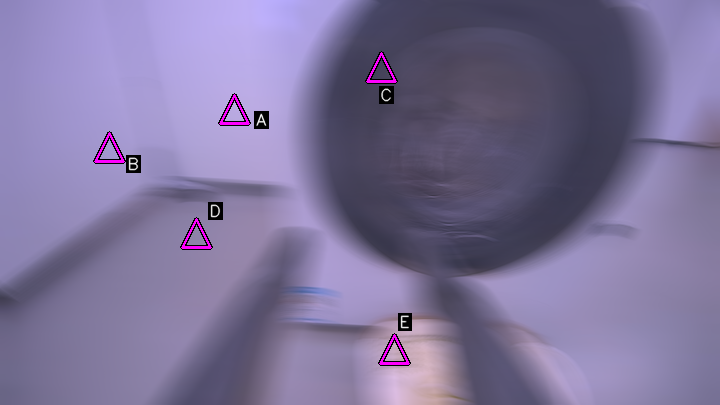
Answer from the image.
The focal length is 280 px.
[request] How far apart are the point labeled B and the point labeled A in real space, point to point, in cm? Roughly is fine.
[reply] 42 cm.
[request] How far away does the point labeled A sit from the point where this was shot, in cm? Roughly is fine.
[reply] 106 cm.
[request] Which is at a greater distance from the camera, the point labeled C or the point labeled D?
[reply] The point labeled D.
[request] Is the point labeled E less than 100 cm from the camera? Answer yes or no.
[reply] Yes.
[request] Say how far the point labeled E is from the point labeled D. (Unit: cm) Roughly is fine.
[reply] 79 cm.
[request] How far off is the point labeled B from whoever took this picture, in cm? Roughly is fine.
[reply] 88 cm.
